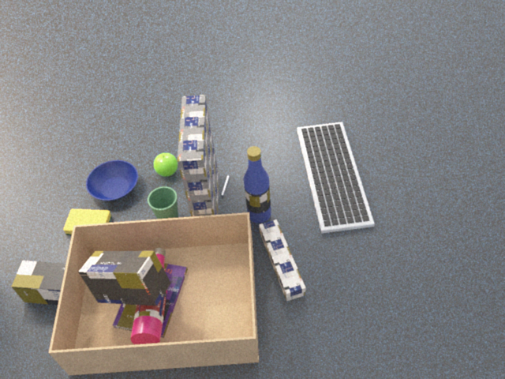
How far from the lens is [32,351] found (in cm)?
117.5

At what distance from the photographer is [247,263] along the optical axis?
50.30 inches

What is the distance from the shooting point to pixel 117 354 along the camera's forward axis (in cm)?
106.6

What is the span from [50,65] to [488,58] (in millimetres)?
1414

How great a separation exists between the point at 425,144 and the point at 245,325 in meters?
0.71

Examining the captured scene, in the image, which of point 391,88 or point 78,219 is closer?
point 78,219

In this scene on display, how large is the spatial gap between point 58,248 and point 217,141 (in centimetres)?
51.2

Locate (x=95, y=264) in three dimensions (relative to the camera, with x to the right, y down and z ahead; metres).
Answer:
(-0.328, 0.156, 1.134)

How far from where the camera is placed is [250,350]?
42.58 inches

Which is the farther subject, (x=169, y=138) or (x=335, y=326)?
(x=169, y=138)

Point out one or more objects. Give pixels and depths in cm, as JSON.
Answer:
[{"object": "box", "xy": [198, 157], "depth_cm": 111.8}]

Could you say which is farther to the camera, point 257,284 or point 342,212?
point 342,212

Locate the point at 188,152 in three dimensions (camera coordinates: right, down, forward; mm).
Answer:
(-134, -76, 1128)

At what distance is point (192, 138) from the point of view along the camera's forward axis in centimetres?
115.3

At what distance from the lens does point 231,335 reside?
116.8 cm

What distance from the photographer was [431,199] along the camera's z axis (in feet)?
4.48

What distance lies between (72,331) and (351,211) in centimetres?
70.2

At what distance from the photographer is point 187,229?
1.26 metres
